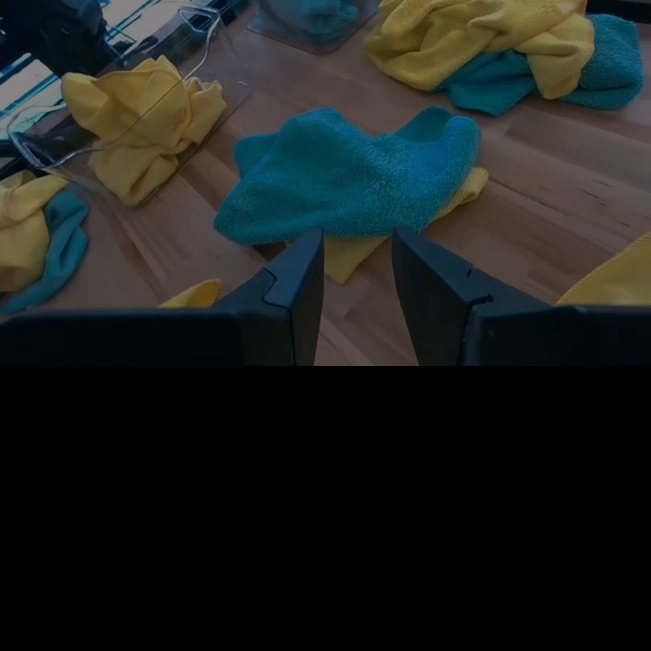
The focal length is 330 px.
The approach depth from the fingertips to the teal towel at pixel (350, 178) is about 6.2 inches.
